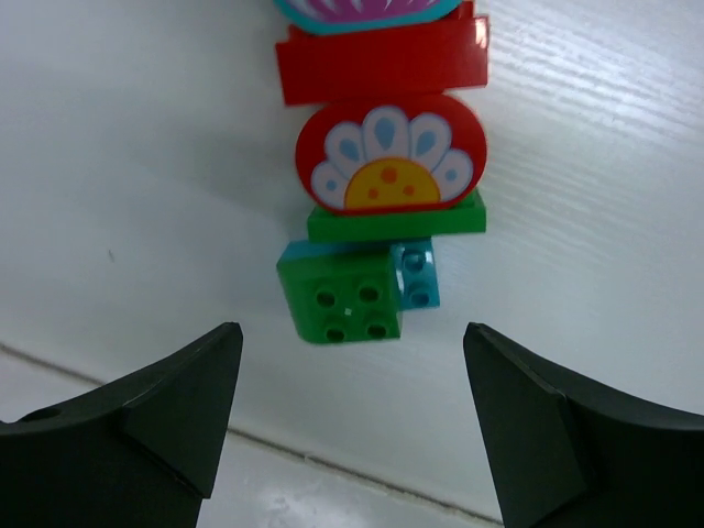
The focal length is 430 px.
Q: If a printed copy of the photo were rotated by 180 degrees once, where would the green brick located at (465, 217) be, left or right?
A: left
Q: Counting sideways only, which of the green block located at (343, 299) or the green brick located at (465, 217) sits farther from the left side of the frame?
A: the green brick
